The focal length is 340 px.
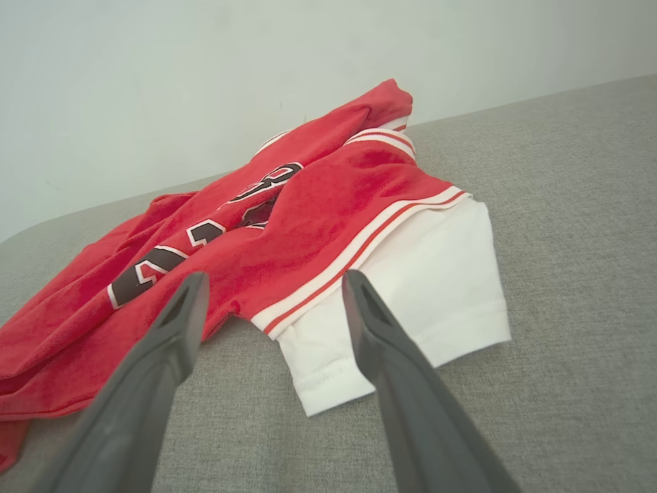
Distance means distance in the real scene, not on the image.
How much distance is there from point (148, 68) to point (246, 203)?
479 millimetres

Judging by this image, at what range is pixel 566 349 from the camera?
0.15 meters

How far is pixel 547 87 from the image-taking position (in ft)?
1.77

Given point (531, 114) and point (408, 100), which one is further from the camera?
point (531, 114)

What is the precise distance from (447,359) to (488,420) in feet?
0.09

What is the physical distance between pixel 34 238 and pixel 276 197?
0.43 metres

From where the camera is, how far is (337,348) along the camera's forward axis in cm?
16.0

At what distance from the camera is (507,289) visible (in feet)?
0.60

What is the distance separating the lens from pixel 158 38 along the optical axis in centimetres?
52.2

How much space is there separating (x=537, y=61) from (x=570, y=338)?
0.51m

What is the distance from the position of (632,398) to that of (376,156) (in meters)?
0.19

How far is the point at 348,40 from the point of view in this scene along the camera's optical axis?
1.703 feet

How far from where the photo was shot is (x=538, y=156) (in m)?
0.28

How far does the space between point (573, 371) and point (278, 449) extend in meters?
0.13

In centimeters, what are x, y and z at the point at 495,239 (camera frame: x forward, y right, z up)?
(21.2, 9.8, 0.4)

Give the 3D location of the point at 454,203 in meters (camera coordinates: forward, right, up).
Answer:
(0.211, 0.074, 0.025)

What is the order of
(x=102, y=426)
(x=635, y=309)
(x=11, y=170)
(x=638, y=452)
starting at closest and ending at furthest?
(x=102, y=426) < (x=638, y=452) < (x=635, y=309) < (x=11, y=170)

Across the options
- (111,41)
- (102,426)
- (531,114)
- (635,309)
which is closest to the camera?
(102,426)

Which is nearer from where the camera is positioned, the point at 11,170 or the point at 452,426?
the point at 452,426

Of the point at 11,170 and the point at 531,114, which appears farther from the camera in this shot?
the point at 11,170

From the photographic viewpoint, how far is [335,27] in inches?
20.10

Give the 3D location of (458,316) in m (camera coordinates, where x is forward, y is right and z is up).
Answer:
(0.151, 0.056, -0.031)

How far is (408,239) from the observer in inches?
7.71
